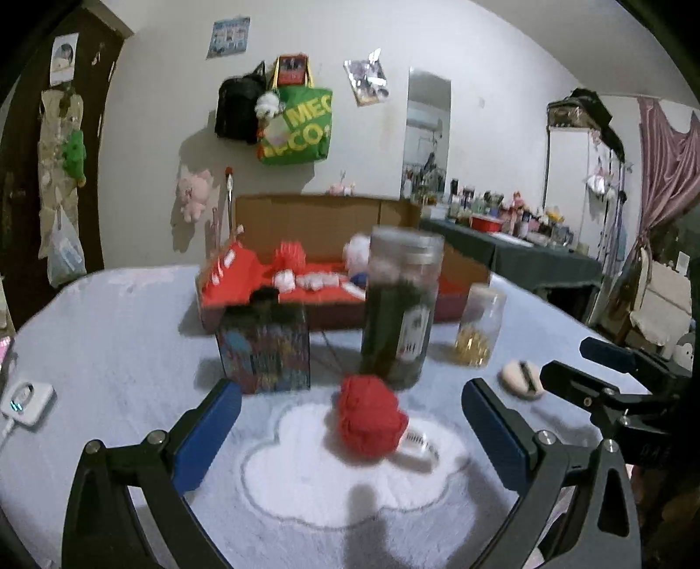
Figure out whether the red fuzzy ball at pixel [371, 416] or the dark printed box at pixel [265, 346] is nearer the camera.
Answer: red fuzzy ball
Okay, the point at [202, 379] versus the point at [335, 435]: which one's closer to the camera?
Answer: point at [335, 435]
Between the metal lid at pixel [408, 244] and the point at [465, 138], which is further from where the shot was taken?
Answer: point at [465, 138]
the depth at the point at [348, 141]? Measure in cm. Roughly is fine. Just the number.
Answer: 120
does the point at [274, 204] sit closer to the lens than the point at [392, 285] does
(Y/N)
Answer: N.
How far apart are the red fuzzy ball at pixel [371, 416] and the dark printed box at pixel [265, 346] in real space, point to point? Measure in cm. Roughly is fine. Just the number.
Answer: 9
